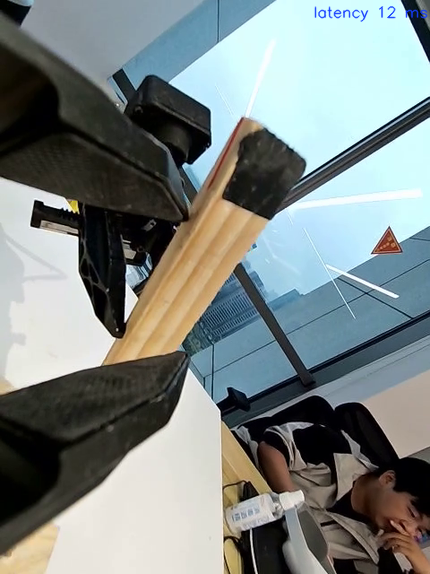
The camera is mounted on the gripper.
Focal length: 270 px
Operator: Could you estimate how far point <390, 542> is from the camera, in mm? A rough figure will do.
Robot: 833
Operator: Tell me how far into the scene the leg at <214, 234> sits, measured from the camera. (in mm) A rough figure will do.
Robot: 110
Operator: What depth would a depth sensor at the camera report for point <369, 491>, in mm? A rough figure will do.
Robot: 922
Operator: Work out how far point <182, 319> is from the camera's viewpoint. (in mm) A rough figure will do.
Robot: 133
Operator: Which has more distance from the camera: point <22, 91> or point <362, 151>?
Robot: point <362, 151>
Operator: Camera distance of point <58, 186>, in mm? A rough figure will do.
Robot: 74
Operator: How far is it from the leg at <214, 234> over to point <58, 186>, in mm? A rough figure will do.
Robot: 57
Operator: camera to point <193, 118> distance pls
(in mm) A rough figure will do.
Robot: 157
